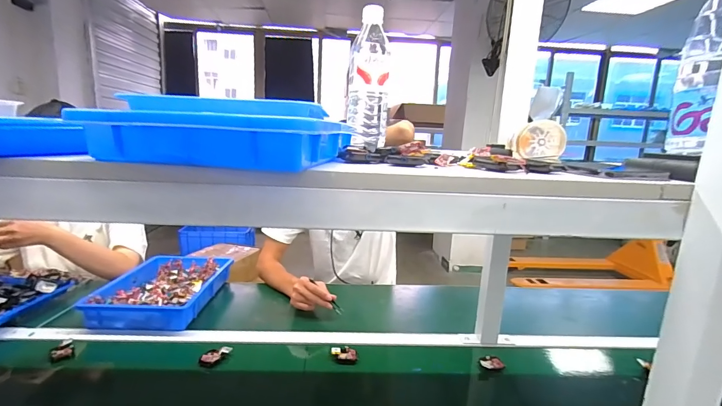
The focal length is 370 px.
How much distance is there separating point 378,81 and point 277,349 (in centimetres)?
57.7

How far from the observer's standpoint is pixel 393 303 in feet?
3.697

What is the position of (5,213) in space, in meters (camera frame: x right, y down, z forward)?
(-0.319, 0.009, 0.321)

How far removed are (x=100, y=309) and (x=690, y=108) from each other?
1.044 metres

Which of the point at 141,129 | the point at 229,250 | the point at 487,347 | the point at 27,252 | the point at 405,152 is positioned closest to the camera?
the point at 141,129

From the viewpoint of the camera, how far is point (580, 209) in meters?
0.350

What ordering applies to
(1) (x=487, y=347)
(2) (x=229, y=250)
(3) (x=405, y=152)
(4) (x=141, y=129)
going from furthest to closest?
(2) (x=229, y=250) → (1) (x=487, y=347) → (3) (x=405, y=152) → (4) (x=141, y=129)

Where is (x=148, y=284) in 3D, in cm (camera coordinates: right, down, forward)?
(-55.1, 21.3, 93.2)

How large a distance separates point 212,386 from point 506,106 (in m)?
1.309

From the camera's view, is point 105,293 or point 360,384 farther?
point 360,384

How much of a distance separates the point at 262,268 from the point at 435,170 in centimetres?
79.8

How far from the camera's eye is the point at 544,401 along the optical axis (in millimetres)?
768

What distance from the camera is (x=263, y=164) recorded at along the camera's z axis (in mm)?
296

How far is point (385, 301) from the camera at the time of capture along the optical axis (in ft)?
3.756

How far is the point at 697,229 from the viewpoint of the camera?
0.350 metres

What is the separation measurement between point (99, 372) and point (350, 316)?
2.695ft

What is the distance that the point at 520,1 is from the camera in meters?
0.700

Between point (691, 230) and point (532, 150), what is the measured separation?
23.8 centimetres

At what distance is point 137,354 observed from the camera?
1211 millimetres

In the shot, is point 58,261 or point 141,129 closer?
point 141,129

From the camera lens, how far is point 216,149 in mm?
300

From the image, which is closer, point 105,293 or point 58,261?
point 105,293

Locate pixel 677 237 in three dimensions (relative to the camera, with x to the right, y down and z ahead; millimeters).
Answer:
(310, 35, 367)
